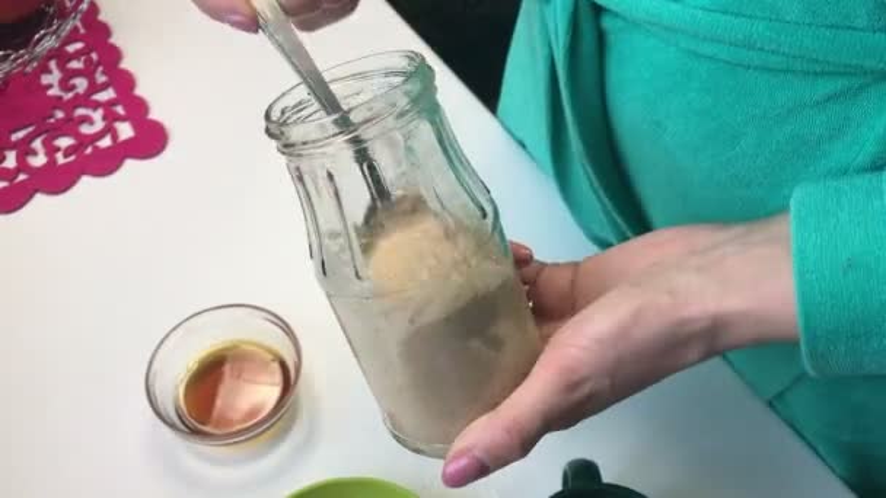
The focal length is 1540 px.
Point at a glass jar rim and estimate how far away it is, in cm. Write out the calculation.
Pixel: (362, 114)
Opposite edges: (268, 136), (430, 67)
Apparent size = sqrt((430 - 268)**2 + (136 - 67)**2) = 176 px
True size ~ 6.6 cm
Distance = focal length * true size / apparent size = 1540 * 6.6 / 176 = 57.8 cm
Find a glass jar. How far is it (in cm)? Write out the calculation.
Pixel: (408, 248)
Opposite edges: (341, 64), (467, 423)
Apparent size = sqrt((467 - 341)**2 + (423 - 64)**2) = 380 px
True size ~ 14.6 cm
Distance = focal length * true size / apparent size = 1540 * 14.6 / 380 = 59.2 cm
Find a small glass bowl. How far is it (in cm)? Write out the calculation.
Pixel: (207, 340)
Opposite edges: (147, 399), (289, 326)
Apparent size = sqrt((289 - 147)**2 + (399 - 326)**2) = 160 px
True size ~ 7.4 cm
Distance = focal length * true size / apparent size = 1540 * 7.4 / 160 = 71.2 cm
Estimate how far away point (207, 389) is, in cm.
70.2
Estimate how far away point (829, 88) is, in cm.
61.4
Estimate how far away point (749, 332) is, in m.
0.599
